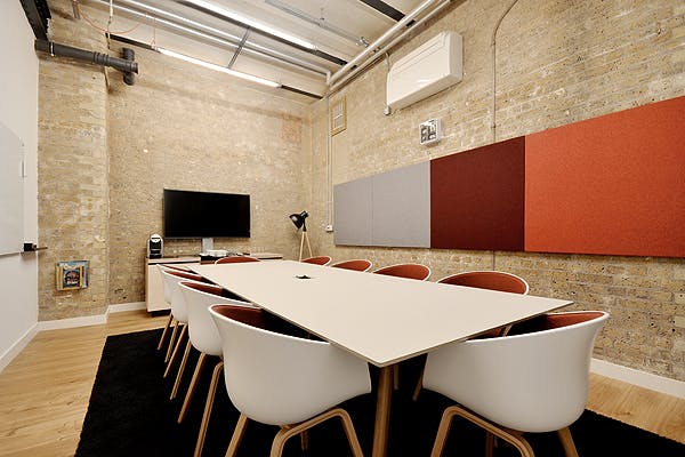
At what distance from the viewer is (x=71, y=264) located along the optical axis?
12.5 ft

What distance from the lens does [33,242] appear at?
3510mm

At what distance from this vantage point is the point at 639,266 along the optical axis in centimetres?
237

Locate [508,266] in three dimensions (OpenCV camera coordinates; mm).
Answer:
(1666, 384, 3195)

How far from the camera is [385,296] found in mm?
1731

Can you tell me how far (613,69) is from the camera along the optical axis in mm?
2494

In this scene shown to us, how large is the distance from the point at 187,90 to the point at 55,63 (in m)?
1.69

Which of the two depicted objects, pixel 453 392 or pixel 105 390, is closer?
pixel 453 392

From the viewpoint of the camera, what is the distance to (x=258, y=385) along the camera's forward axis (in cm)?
103

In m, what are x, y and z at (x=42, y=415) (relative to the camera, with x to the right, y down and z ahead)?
(-1.87, 1.17, 1.99)

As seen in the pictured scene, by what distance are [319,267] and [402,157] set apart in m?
2.14

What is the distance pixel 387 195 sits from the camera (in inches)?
180

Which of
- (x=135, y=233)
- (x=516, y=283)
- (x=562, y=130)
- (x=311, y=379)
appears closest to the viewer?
(x=311, y=379)

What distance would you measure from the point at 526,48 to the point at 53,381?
498 cm

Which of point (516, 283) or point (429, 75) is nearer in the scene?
point (516, 283)

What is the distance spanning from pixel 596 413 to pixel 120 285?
5.47m

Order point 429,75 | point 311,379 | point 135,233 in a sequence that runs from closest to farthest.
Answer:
point 311,379 → point 429,75 → point 135,233

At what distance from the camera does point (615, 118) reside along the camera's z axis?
2.43 metres

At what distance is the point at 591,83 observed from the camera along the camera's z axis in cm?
262

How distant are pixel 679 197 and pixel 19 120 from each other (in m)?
5.56

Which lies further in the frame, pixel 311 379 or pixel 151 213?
pixel 151 213

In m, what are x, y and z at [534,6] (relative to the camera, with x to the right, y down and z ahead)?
(1.81, -2.09, 3.00)

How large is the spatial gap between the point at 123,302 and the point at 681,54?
6430mm
